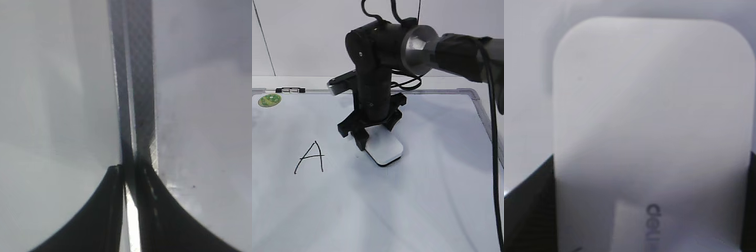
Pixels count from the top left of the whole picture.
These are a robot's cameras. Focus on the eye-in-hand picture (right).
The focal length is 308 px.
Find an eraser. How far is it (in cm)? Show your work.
Pixel: (652, 144)
Opposite edges: (554, 140), (751, 140)
Apparent span = 751 - 554 = 197 px
Real span ≈ 6.1 cm
Depth = focal length × real span / apparent span = 308 × 6.1 / 197 = 9.5 cm
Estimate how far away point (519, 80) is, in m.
0.127
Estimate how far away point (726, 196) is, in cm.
9.9
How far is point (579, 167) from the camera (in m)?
0.095
